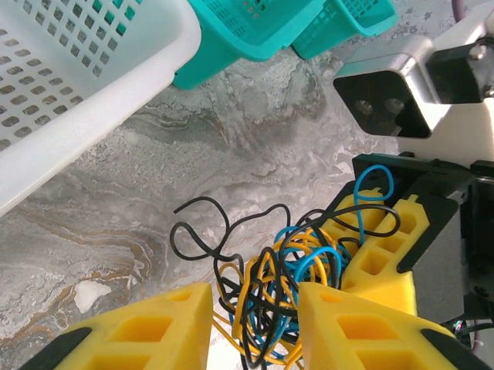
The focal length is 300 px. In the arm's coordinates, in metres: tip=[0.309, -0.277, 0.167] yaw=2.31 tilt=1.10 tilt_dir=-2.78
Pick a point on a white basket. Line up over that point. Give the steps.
White basket: at (82, 62)
Where the gripper would land: (123, 331)
Error right in the image ≈ -0.079 m
Error up in the image ≈ 0.184 m
Image right, in the arm's axes = (cos(yaw), sin(yaw)) = (cos(2.31), sin(2.31)) = (-0.674, 0.739)
Image up, in the arm's axes = (-sin(yaw), cos(yaw)) = (-0.739, -0.674)
Move = error right * image right + error up * image up = -0.079 * (-0.674, 0.739) + 0.184 * (-0.739, -0.674) = (-0.083, -0.182) m
Target = tip + move = (0.309, -0.277) + (-0.083, -0.182) = (0.226, -0.459) m
Length of the move = sqrt((-0.083)^2 + (-0.182)^2) = 0.200 m
Lined up before moving (within 0.02 m)? 0.200 >= 0.02, so no
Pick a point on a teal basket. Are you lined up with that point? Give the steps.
Teal basket: at (343, 18)
Where the gripper would land: (123, 331)
Error right in the image ≈ 0.180 m
Error up in the image ≈ 0.384 m
Image right, in the arm's axes = (cos(yaw), sin(yaw)) = (cos(2.31), sin(2.31)) = (-0.674, 0.739)
Image up, in the arm's axes = (-sin(yaw), cos(yaw)) = (-0.739, -0.674)
Move = error right * image right + error up * image up = 0.180 * (-0.674, 0.739) + 0.384 * (-0.739, -0.674) = (-0.405, -0.126) m
Target = tip + move = (0.309, -0.277) + (-0.405, -0.126) = (-0.096, -0.403) m
Length of the move = sqrt((-0.405)^2 + (-0.126)^2) = 0.424 m
Lined up (within 0.02 m)? 0.424 >= 0.02, so no
